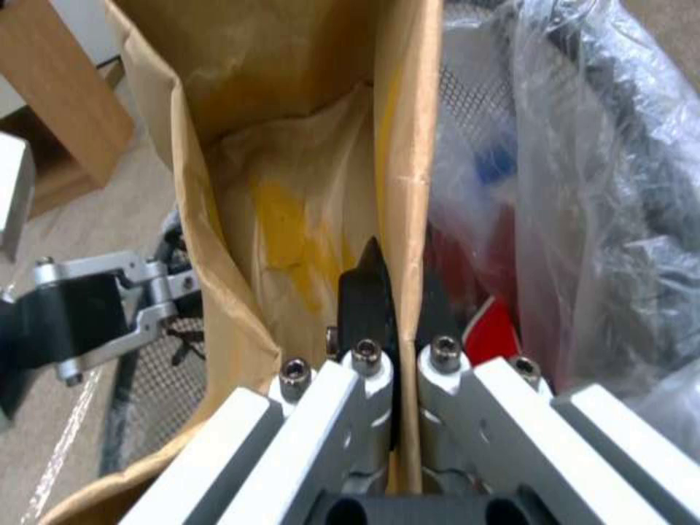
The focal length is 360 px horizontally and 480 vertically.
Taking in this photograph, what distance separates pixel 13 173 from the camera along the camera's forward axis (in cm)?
14.6

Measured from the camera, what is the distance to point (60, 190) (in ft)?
4.258

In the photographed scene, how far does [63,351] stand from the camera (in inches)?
6.01

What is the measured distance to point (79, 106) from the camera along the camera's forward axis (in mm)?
1210

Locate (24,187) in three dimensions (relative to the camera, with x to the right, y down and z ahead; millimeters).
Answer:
(-139, -24, 150)

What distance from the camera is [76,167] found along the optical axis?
1.268 metres

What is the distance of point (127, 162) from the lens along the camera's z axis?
50.97 inches

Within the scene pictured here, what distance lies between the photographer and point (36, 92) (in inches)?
42.52

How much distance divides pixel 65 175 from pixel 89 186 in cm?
9.7

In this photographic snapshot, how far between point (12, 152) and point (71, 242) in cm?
129.4

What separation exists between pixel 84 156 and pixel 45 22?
0.319 meters

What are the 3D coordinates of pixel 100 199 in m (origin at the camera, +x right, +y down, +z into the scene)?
(-0.882, -0.169, 1.243)

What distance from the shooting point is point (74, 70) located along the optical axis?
121.0 centimetres

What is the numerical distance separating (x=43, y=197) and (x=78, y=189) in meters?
0.150

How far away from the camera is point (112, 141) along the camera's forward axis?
1313mm

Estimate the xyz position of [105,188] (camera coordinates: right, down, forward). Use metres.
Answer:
(-0.883, -0.202, 1.270)
